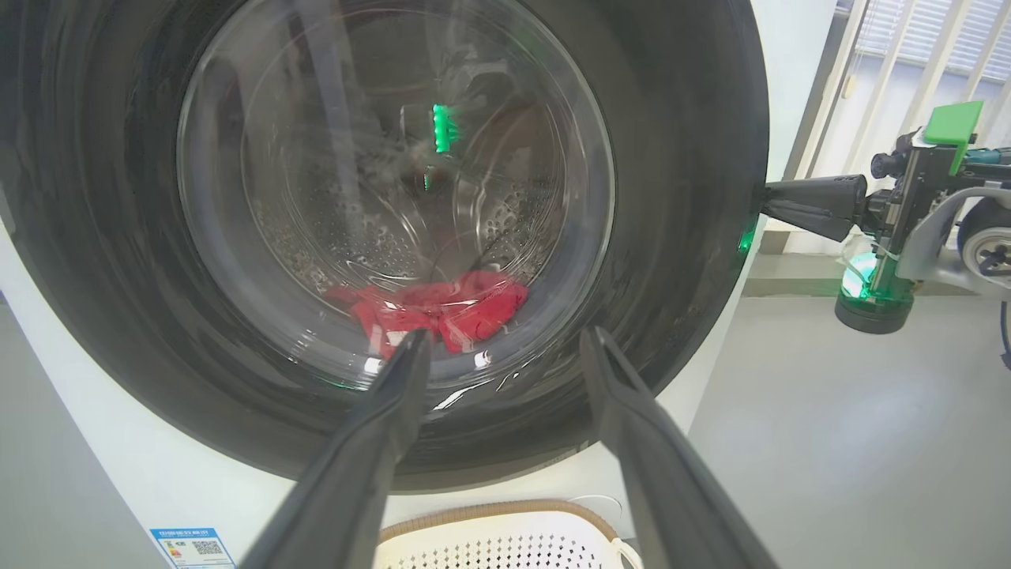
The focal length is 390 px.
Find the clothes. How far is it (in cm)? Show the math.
Pixel: (442, 304)
Edge pixels: (361, 324), (521, 305)
Apparent size = √((521 - 361)² + (324 - 305)²) = 161 px
Actual size ≈ 16.2 cm
Distance from the camera = focal length × actual size / apparent size = 390 × 16.2 / 161 = 39.2 cm
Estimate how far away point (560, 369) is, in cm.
34.2
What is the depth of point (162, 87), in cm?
21.6
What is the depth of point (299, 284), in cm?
38.3
